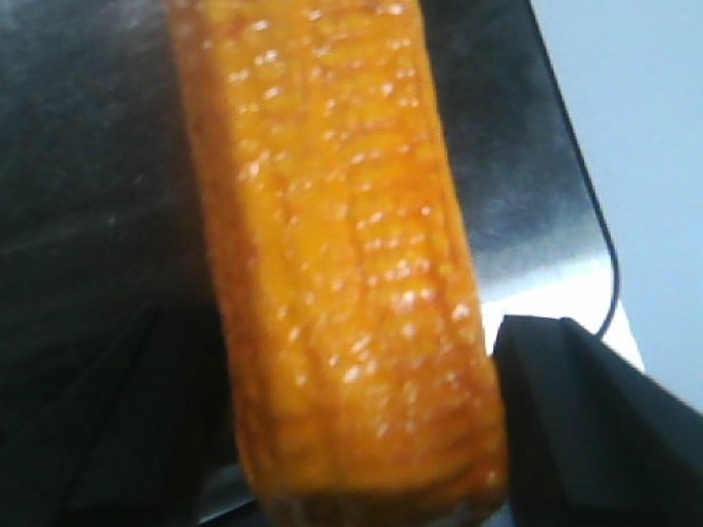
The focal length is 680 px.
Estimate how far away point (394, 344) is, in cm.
9.2
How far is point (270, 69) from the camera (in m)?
0.10
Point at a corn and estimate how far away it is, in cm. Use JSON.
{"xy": [368, 394], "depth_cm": 8.9}
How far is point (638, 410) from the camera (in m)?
0.08
